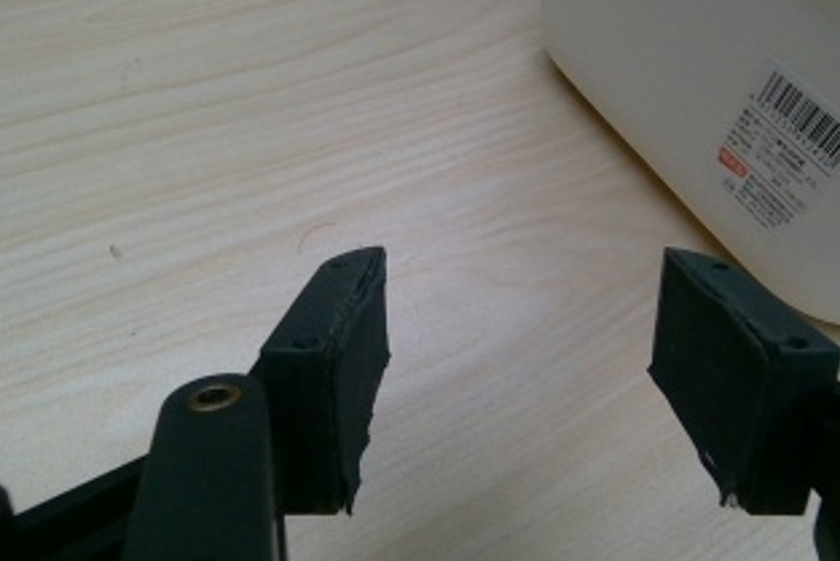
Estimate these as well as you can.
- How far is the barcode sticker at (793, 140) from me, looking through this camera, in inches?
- From the viewpoint of this photo, the barcode sticker at (793, 140) is 5.3 in away.
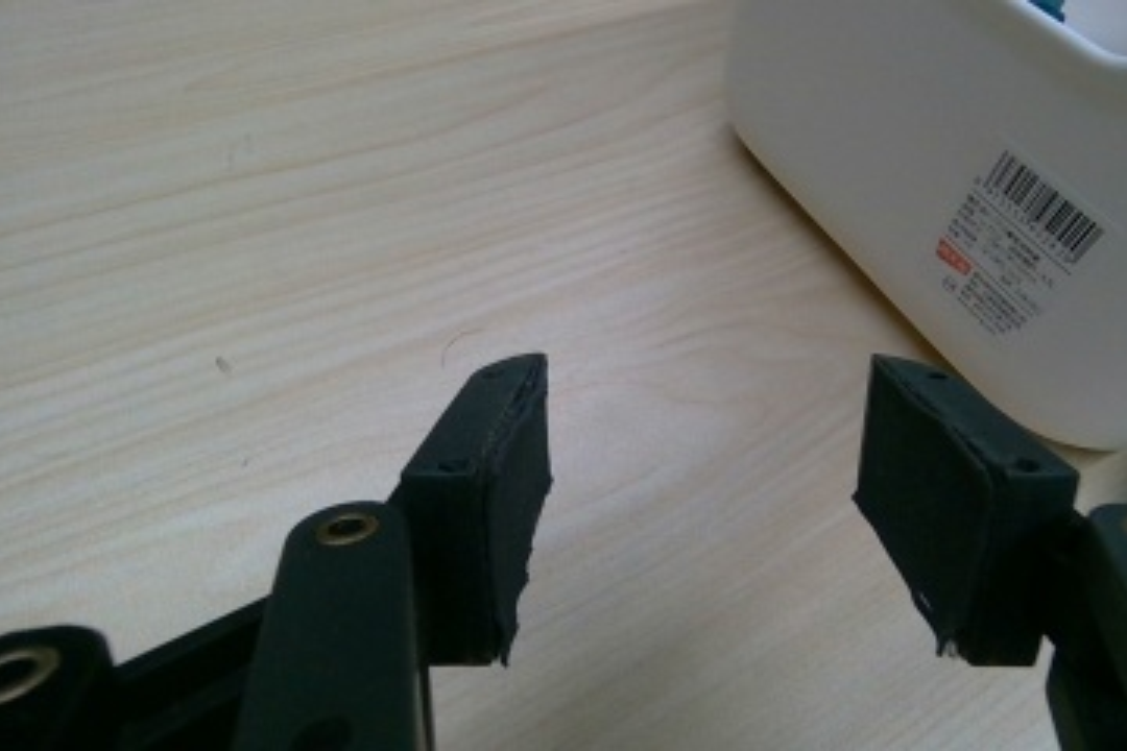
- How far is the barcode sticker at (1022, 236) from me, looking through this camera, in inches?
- From the viewpoint of this photo, the barcode sticker at (1022, 236) is 5.3 in away.
